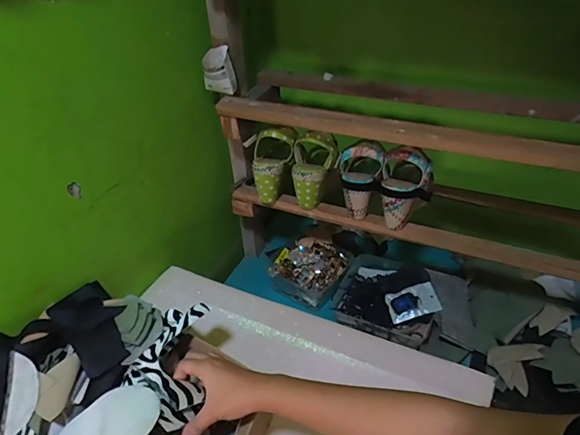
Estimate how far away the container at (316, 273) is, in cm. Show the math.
Edge pixels: (269, 253), (337, 287)
True span parallel to the image plane ≈ 17.7 cm
Apparent span = √((337 − 269)² + (287 − 253)²) = 76 px
Focal length ≈ 420 px
Distance = focal length × true span ÷ apparent span = 420 × 17.7 ÷ 76 = 97.8 cm
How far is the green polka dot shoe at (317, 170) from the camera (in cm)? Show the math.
Edge pixels: (317, 131), (308, 210)
True span parallel to the image plane ≈ 15.0 cm
Apparent span = √((317 − 308)² + (210 − 131)²) = 80 px
Distance = focal length × true span ÷ apparent span = 420 × 15.0 ÷ 80 = 78.8 cm
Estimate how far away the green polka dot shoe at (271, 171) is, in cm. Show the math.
Edge pixels: (280, 128), (263, 204)
True span parallel to the image plane ≈ 15.1 cm
Apparent span = √((280 − 263)² + (204 − 128)²) = 78 px
Distance = focal length × true span ÷ apparent span = 420 × 15.1 ÷ 78 = 81.3 cm
